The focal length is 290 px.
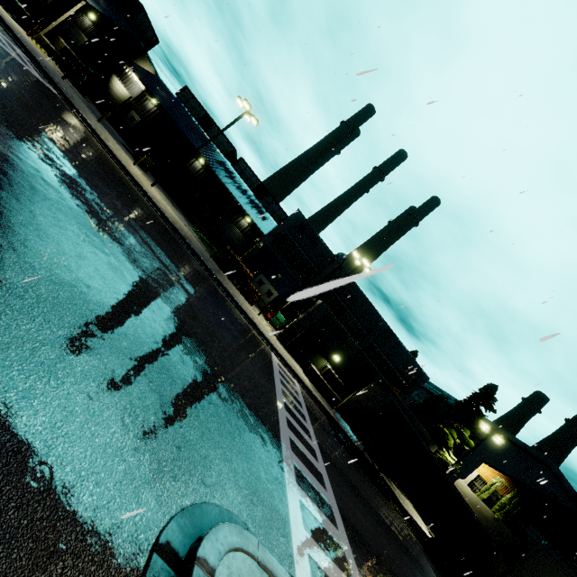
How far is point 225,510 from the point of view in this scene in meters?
4.46

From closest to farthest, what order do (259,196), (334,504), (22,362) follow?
(22,362) → (334,504) → (259,196)

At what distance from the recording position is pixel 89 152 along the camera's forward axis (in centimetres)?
1377

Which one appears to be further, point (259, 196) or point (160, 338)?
point (259, 196)

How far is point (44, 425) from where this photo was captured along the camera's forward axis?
3064 mm

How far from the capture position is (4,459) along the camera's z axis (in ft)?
8.41

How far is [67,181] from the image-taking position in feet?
28.2

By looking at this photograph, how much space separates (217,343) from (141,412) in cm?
575

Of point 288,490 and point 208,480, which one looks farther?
point 288,490

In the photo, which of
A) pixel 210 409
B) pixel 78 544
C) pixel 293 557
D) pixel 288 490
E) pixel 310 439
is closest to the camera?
pixel 78 544

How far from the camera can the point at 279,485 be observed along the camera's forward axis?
22.1ft

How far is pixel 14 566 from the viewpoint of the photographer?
2.16 metres

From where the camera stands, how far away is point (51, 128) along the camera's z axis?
1111cm

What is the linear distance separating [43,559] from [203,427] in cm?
341

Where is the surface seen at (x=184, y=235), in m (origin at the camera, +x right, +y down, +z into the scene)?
(-7.08, -3.58, 19.61)

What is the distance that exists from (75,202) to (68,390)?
6.55 m

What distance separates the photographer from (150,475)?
12.4 feet

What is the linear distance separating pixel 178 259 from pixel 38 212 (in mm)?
8443

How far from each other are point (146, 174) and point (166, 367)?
26907 mm

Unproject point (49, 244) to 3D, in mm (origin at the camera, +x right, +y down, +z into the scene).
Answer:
(-4554, -832, 5488)

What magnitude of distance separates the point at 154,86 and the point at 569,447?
7454 cm

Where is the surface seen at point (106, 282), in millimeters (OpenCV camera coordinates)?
(-4027, -130, 6395)
